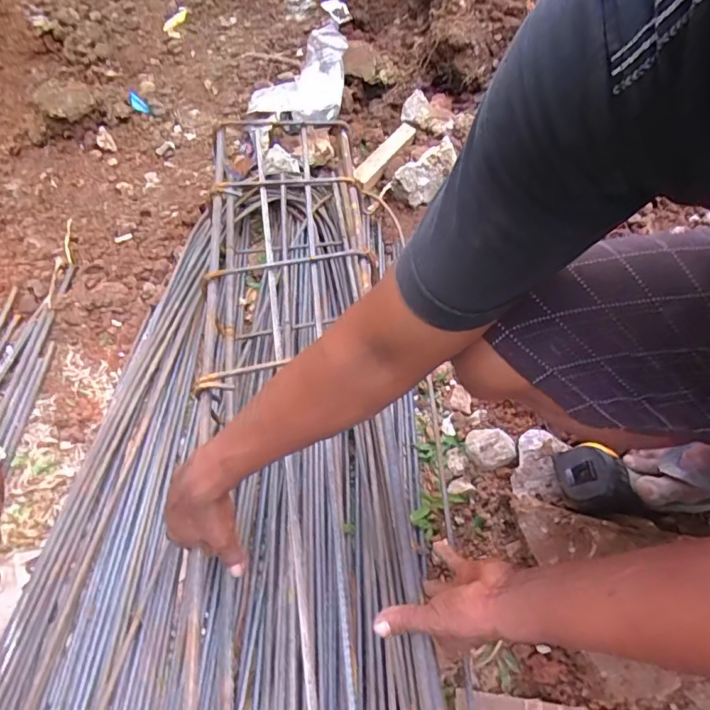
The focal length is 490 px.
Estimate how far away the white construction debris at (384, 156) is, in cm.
101.5
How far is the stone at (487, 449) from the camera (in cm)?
68.0
